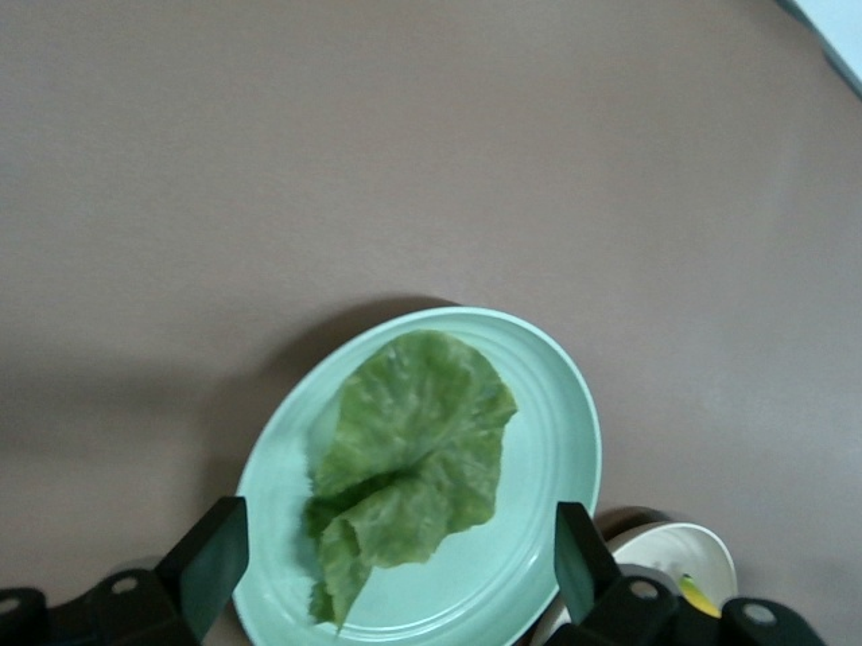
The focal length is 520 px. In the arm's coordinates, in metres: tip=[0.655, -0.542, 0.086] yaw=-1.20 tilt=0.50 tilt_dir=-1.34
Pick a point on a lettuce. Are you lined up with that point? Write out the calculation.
Lettuce: pixel (406, 477)
Where the gripper would land: (330, 448)
Gap right in the picture: about 0.036 m
Gap up in the picture: about -0.021 m
Picture right, in the arm's axes = (cos(yaw), sin(yaw)) = (cos(-1.20), sin(-1.20)) = (0.362, -0.932)
Picture up, in the arm's axes = (-sin(yaw), cos(yaw)) = (0.932, 0.362)
Move = gap right * picture right + gap up * picture up = 0.036 * (0.362, -0.932) + (-0.021) * (0.932, 0.362) = (-0.007, -0.041) m
Goal = tip + move = (0.655, -0.542) + (-0.007, -0.041) = (0.648, -0.583) m
Distance to move = sqrt((-0.007)^2 + (-0.041)^2) = 0.042 m
Lined up (within 0.02 m)? 0.042 >= 0.02, so no
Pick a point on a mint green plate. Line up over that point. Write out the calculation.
Mint green plate: pixel (486, 584)
Where the gripper would land: (330, 448)
Gap right in the picture: about 0.094 m
Gap up in the picture: about -0.109 m
Picture right, in the arm's axes = (cos(yaw), sin(yaw)) = (cos(-1.20), sin(-1.20)) = (0.362, -0.932)
Picture up, in the arm's axes = (-sin(yaw), cos(yaw)) = (0.932, 0.362)
Move = gap right * picture right + gap up * picture up = 0.094 * (0.362, -0.932) + (-0.109) * (0.932, 0.362) = (-0.068, -0.127) m
Goal = tip + move = (0.655, -0.542) + (-0.068, -0.127) = (0.587, -0.669) m
Distance to move = sqrt((-0.068)^2 + (-0.127)^2) = 0.144 m
Already lined up (within 0.02 m)? 0.144 >= 0.02, so no
